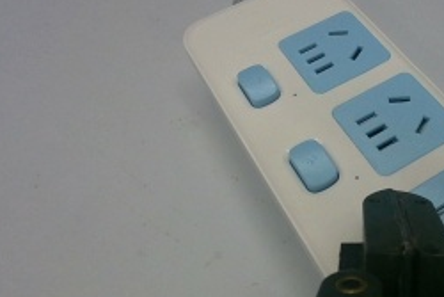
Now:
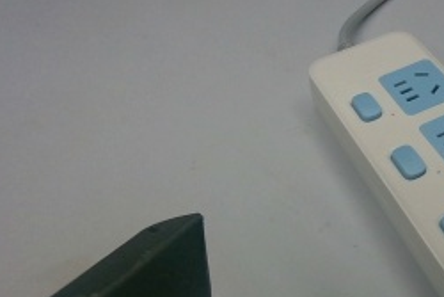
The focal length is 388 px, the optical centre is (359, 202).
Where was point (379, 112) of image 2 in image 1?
[276, 93]
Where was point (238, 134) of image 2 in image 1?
[103, 132]
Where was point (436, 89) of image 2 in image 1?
[357, 54]
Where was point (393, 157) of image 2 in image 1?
[292, 159]
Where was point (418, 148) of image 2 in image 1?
[328, 143]
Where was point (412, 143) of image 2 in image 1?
[321, 135]
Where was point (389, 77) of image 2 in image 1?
[293, 40]
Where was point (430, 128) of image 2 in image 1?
[347, 112]
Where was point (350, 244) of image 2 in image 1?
[247, 283]
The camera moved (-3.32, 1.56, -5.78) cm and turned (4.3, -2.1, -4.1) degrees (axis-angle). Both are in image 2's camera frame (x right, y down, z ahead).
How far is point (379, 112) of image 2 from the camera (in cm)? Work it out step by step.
In image 1: (276, 93)
Lens distortion: small
Without the rotation = (276, 93) rotated by (-4.3, 2.1, 4.1) degrees = (299, 119)
Parallax in x = 299 - 379 = -80 px
Pixels from centre = 299 - 359 = -60 px
Depth = (focal length × move right - pixels from centre × move ahead) / parallax = (388 × (-3.32) - (-60) × (-5.78)) / (-80) = (-1288.16 - 346.8) / (-80) = -1634.96 / (-80) = 20.4 cm
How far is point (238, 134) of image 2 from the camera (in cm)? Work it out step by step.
In image 1: (103, 132)
Lens distortion: small
Without the rotation = (103, 132) rotated by (-4.3, 2.1, 4.1) degrees = (130, 146)
Parallax in x = 130 - 238 = -108 px
Pixels from centre = 130 - 359 = -229 px
Depth = (focal length × move right - pixels from centre × move ahead) / parallax = (388 × (-3.32) - (-229) × (-5.78)) / (-108) = (-1288.16 - 1323.62) / (-108) = -2611.78 / (-108) = 24.2 cm
